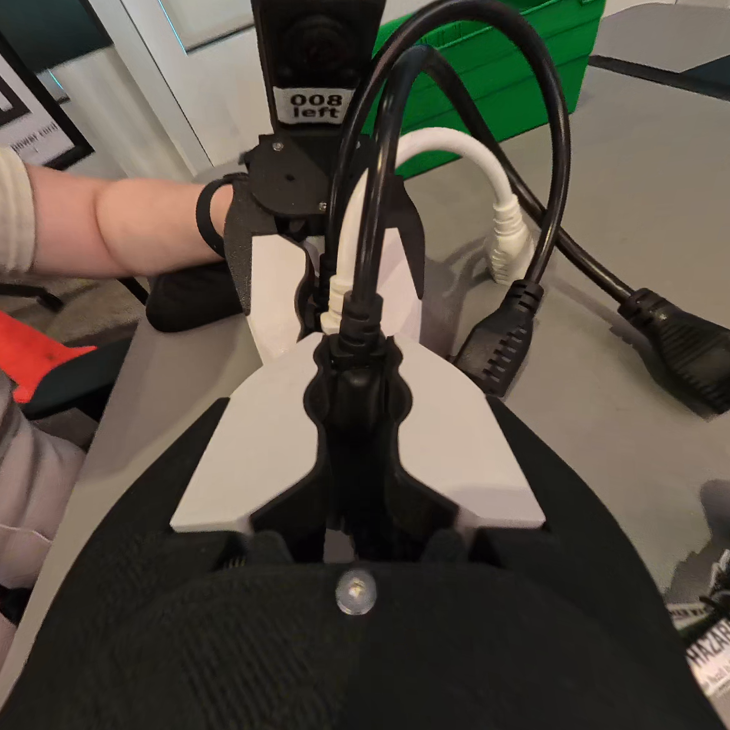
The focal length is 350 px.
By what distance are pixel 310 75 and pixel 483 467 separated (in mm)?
160

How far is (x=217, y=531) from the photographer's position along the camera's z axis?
63 millimetres

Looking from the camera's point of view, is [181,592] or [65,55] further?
[65,55]

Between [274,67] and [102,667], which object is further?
[274,67]

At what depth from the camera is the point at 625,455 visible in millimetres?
161

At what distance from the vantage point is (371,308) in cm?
11.9

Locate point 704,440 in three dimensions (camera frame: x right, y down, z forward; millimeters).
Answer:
(148, 32, 156)

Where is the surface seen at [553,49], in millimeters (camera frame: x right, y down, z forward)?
(172, -289, 306)

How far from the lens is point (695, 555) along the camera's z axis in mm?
135

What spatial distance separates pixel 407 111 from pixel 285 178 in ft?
0.71

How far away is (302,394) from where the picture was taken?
94 mm

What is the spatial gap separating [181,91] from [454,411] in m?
2.94

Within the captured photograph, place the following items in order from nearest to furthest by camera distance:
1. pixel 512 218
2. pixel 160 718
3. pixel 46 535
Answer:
pixel 160 718 < pixel 512 218 < pixel 46 535

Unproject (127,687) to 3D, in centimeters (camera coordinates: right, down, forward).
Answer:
(-2.8, 3.8, 4.3)

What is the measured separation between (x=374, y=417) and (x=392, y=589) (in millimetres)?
78

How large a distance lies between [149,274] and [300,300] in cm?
28.1

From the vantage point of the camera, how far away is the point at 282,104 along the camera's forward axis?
0.510ft

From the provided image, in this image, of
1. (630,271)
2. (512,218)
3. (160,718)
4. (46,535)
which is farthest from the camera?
(46,535)

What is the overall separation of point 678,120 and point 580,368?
29.7cm

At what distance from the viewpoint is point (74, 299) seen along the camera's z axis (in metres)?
2.04

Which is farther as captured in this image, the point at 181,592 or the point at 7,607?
the point at 7,607

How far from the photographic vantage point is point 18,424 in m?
0.33

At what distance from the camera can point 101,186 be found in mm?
337
